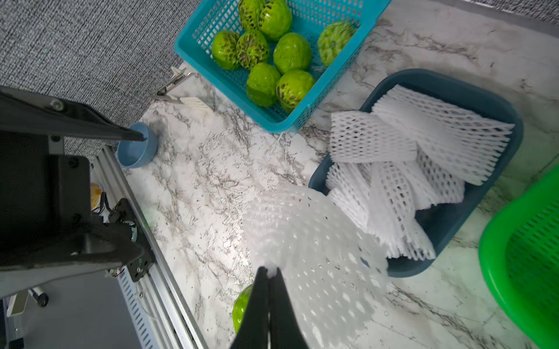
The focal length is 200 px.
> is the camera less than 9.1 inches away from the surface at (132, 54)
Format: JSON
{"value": false}
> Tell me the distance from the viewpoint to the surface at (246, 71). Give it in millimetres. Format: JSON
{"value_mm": 453}
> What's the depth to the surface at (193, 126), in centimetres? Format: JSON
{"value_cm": 50.1}
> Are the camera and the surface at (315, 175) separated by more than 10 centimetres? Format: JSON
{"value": true}
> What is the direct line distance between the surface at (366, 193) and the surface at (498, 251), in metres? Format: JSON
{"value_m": 0.122}
